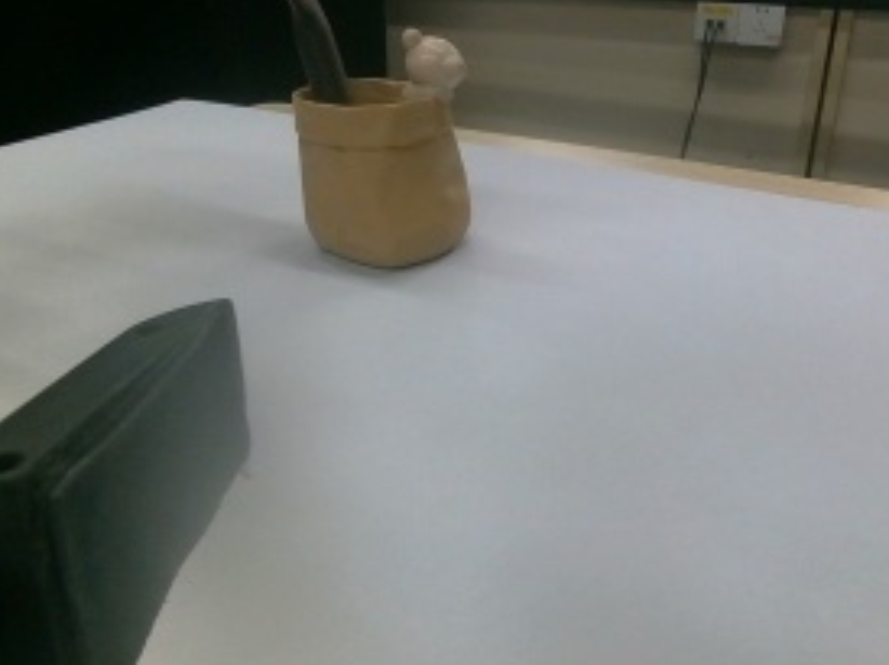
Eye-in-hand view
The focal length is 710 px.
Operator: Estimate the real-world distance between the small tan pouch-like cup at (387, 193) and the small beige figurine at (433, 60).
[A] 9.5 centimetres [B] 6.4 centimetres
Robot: B
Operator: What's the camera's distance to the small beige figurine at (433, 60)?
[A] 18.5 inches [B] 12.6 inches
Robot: B
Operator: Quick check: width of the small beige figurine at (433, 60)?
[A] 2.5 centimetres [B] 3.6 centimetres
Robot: A
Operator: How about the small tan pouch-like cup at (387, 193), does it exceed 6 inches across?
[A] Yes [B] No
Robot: B
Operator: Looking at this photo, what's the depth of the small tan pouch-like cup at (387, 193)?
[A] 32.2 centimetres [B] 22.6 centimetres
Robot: A
